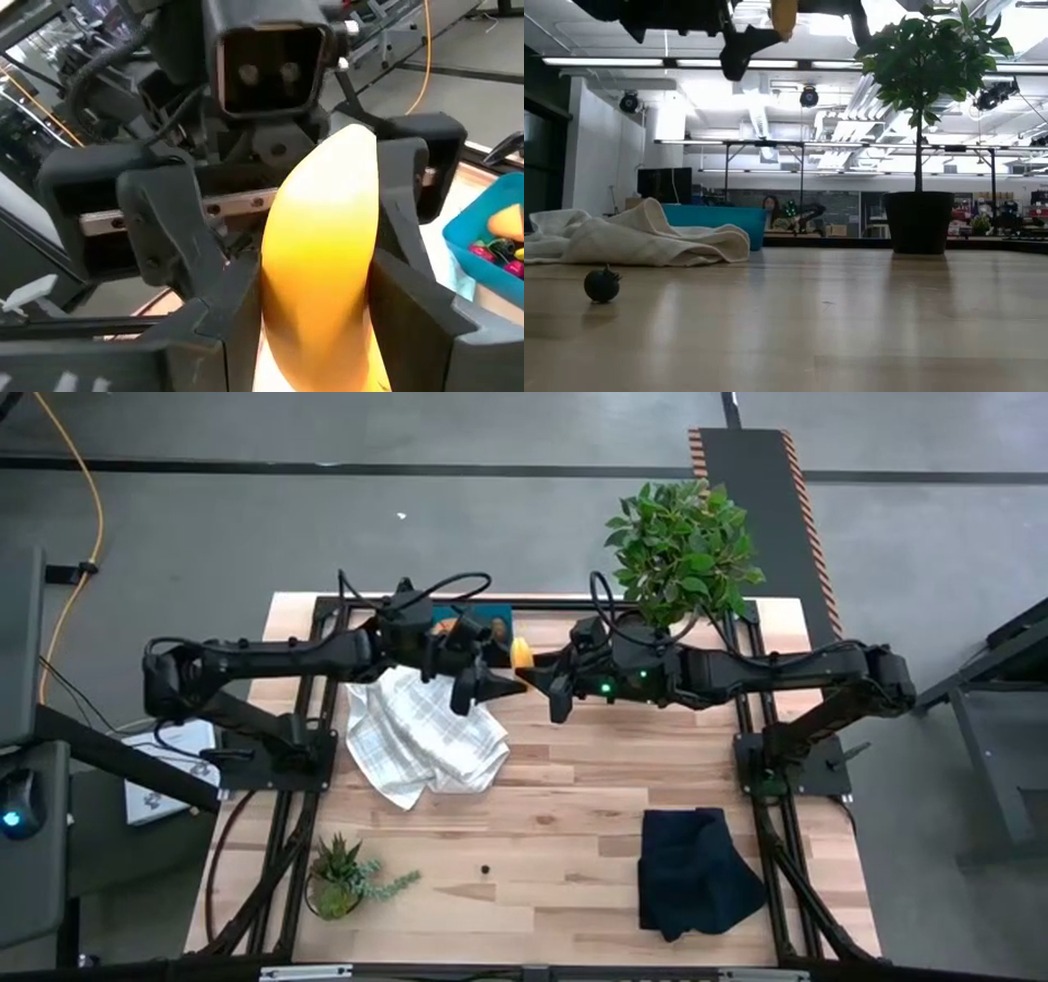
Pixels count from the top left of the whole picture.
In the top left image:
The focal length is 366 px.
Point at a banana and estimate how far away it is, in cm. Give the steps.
Position in the image: (319, 265)
Edges: (260, 270), (370, 265)
Size in the image = sqrt((370 - 260)**2 + (270 - 265)**2) = 110 px
Physical size ~ 2.7 cm
Depth = focal length * physical size / size in the image = 366 * 2.7 / 110 = 9.0 cm
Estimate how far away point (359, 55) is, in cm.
354.8
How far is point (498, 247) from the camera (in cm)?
42.4
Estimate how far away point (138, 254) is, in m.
0.15
